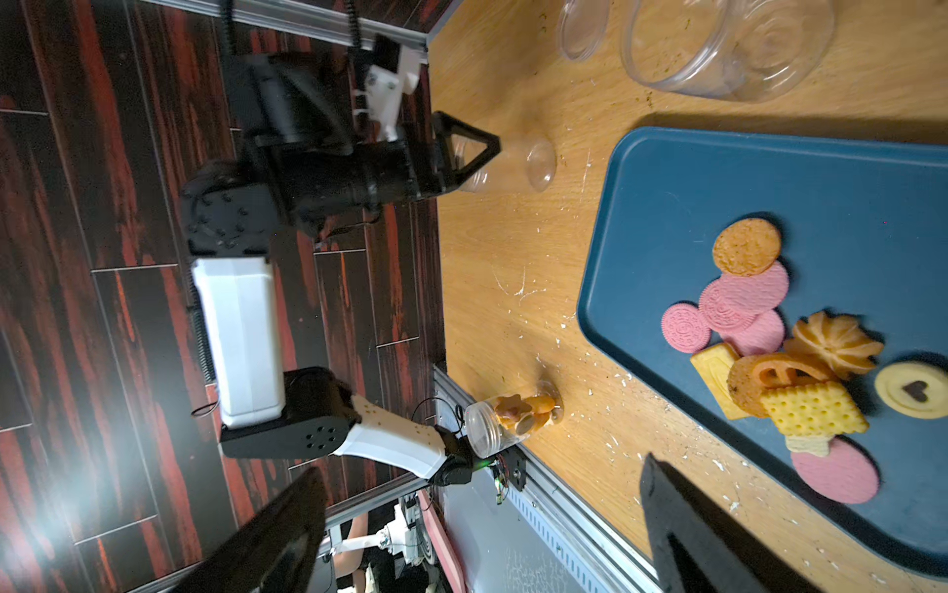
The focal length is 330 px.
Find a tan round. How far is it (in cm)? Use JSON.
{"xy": [748, 241], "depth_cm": 24.9}
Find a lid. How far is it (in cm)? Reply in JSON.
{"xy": [580, 46], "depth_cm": 36.7}
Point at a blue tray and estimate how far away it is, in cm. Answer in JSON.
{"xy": [854, 200], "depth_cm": 20.5}
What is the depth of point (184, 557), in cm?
69.6
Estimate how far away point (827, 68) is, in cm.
20.9
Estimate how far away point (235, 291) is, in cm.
30.2
